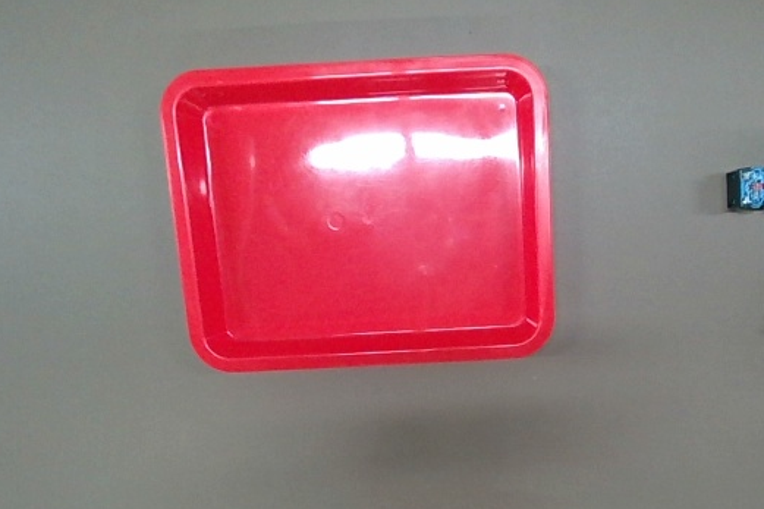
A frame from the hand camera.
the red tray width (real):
33 cm
